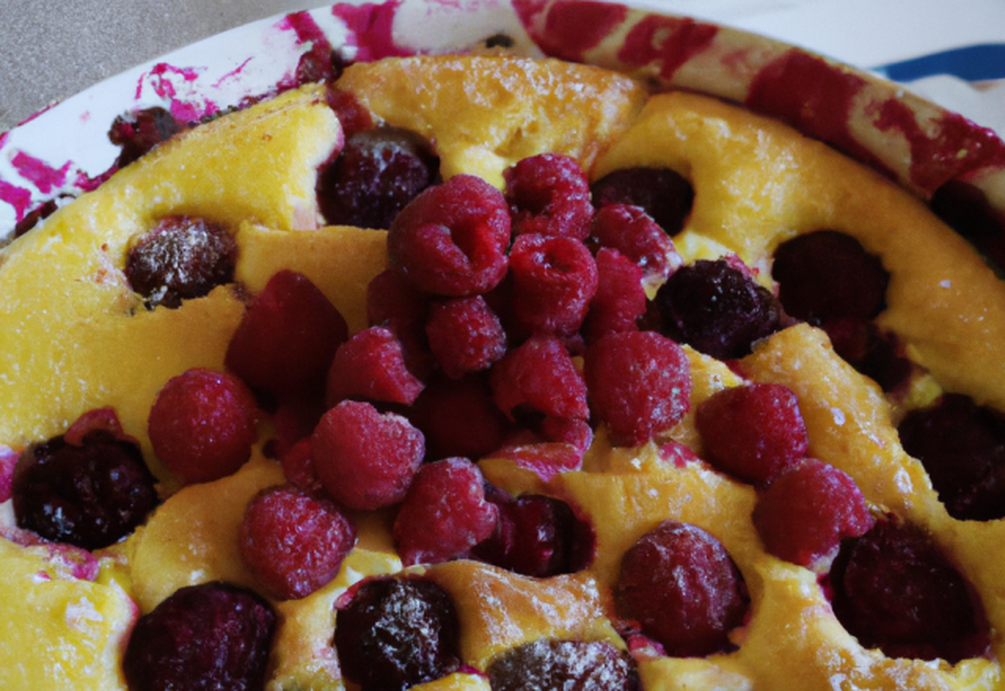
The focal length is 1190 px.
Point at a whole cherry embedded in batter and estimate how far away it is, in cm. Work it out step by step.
Location: (682, 589)
Opposite edges: (643, 536), (726, 647)
Apparent span = √((726 − 643)² + (647 − 536)²) = 139 px
Physical span ≈ 2.0 cm
Depth = focal length × physical span ÷ apparent span = 1190 × 2.0 ÷ 139 = 17.1 cm
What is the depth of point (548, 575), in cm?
17.9
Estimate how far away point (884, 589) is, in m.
0.177
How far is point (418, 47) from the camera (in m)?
0.229
